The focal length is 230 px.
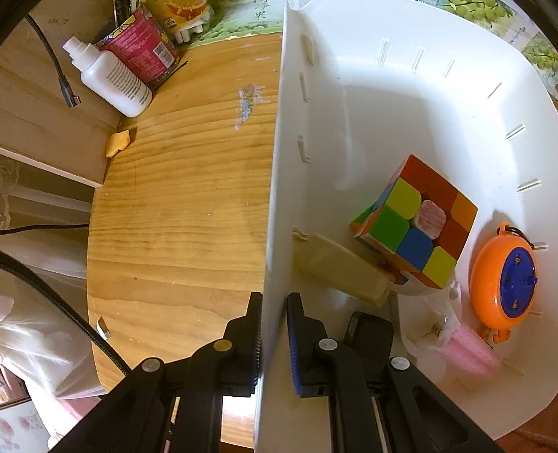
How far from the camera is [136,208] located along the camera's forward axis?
0.229 m

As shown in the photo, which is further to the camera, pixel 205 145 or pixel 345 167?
pixel 205 145

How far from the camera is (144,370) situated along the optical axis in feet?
0.185

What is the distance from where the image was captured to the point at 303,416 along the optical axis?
14.7 centimetres

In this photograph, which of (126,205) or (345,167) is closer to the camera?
(345,167)

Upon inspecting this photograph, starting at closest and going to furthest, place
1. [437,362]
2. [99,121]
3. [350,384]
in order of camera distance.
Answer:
[350,384], [437,362], [99,121]

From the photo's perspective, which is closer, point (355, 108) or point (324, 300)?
point (324, 300)

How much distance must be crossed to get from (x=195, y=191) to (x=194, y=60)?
0.209 m

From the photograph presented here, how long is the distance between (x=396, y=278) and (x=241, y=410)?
195 mm

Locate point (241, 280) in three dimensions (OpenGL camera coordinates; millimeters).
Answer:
(-34, -48, -204)

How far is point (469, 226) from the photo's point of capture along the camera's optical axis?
11.4 cm

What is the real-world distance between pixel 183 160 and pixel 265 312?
19.8cm

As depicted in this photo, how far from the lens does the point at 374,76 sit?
188 millimetres

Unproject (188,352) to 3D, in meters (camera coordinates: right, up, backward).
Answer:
(-0.092, -0.128, -0.200)

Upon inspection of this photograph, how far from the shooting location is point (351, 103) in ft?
0.611

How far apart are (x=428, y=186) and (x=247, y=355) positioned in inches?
5.31

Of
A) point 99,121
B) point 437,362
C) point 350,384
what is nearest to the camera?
point 350,384

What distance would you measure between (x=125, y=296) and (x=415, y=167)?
11.85 inches

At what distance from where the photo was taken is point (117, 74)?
0.179 meters

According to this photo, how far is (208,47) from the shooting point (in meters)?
0.257

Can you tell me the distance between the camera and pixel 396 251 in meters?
0.122

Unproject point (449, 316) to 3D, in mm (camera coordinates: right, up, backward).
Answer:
(122, -61, -123)

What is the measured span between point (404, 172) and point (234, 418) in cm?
26.8
